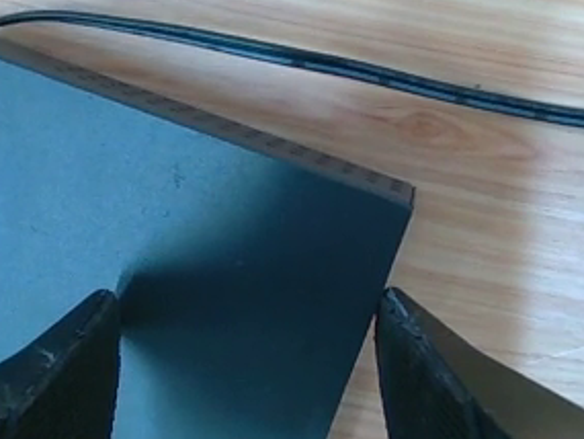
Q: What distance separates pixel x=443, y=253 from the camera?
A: 0.163 meters
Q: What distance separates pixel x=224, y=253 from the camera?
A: 0.143 meters
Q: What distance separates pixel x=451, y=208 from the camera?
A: 0.161 meters
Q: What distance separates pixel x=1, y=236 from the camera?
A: 0.151 meters
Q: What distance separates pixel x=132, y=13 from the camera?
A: 0.165 meters
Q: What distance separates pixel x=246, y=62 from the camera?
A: 0.163 meters
